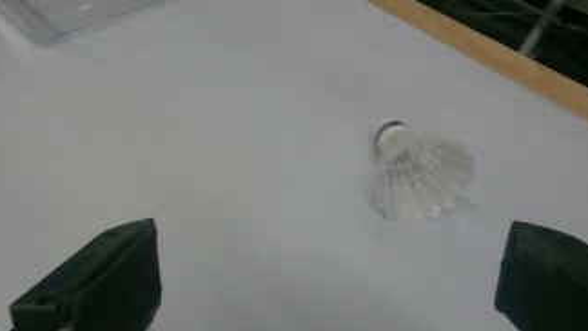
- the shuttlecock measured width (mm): 68
